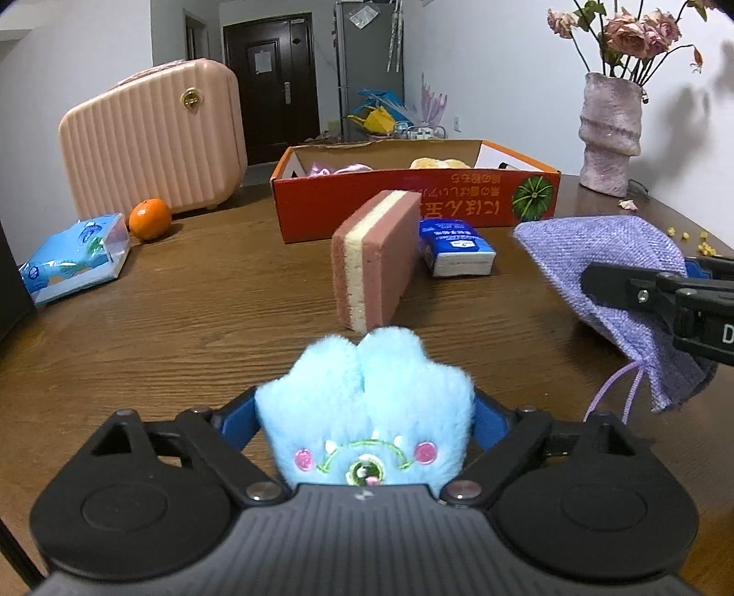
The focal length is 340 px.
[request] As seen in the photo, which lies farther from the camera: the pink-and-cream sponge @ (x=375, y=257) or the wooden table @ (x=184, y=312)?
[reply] wooden table
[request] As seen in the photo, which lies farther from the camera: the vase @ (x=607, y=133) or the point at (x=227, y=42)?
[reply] point at (x=227, y=42)
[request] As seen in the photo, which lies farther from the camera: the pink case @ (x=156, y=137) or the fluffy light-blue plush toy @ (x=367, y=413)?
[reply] pink case
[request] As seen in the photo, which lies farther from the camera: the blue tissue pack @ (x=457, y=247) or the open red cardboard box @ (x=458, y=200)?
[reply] open red cardboard box
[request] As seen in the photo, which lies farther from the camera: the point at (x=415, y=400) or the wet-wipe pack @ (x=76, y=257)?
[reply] wet-wipe pack @ (x=76, y=257)
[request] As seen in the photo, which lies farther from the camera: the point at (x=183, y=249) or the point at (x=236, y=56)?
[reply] point at (x=236, y=56)
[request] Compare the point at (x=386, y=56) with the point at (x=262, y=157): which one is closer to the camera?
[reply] point at (x=386, y=56)
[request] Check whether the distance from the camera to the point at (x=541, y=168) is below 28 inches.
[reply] Yes
